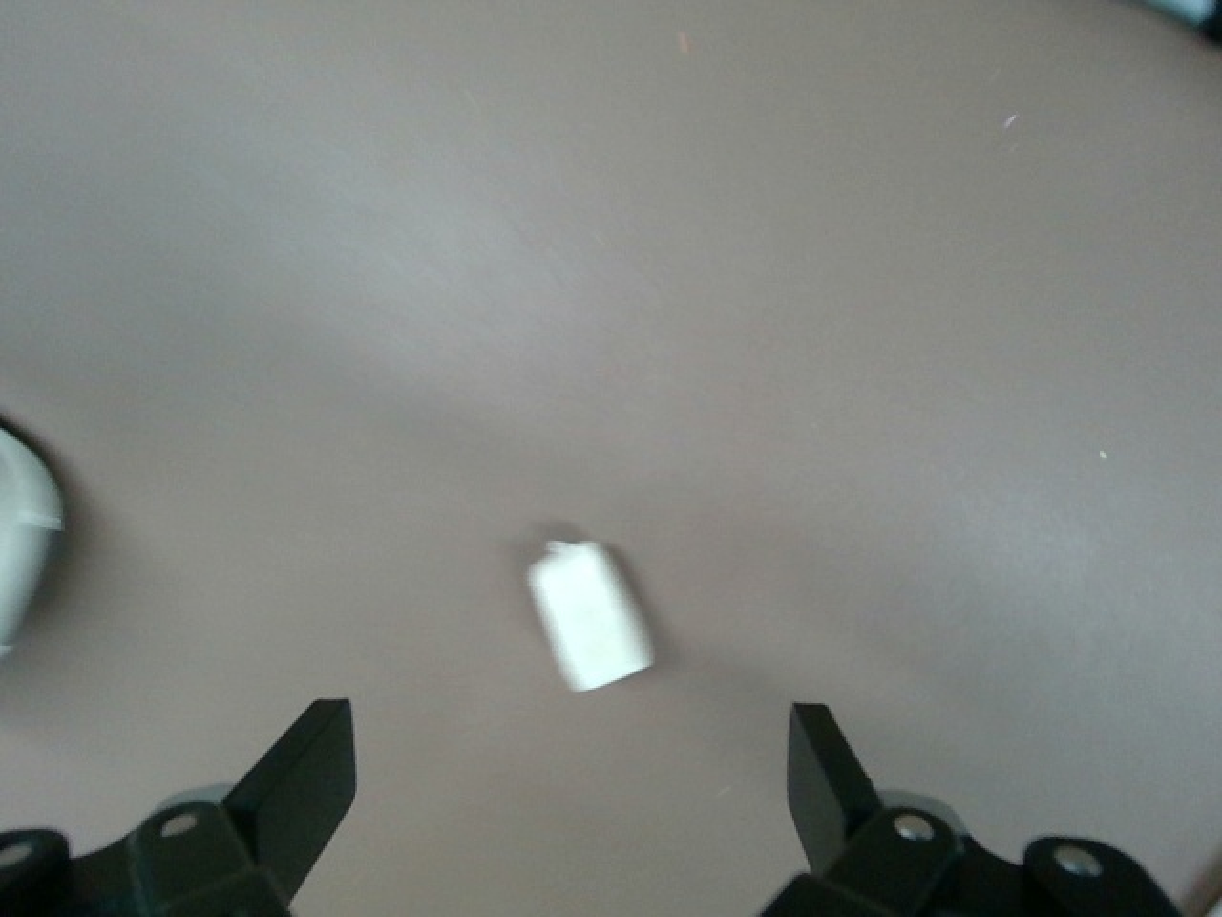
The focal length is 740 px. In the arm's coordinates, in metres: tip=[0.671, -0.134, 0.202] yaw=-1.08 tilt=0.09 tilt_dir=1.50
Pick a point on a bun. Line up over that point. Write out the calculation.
Bun: pixel (592, 616)
Where the gripper would land: (628, 575)
Error right in the image ≈ -0.018 m
Error up in the image ≈ -0.019 m
Image right, in the arm's axes = (cos(yaw), sin(yaw)) = (cos(-1.08), sin(-1.08)) = (0.471, -0.882)
Image up, in the arm's axes = (-sin(yaw), cos(yaw)) = (0.882, 0.471)
Move = error right × image right + error up × image up = -0.018 × (0.471, -0.882) + (-0.019) × (0.882, 0.471) = (-0.025, 0.007) m
Goal = tip + move = (0.671, -0.134) + (-0.025, 0.007) = (0.646, -0.127) m
Length of the move = √((-0.025)² + 0.007²) = 0.026 m
Lined up already (within 0.02 m)? 0.026 ≥ 0.02, so no
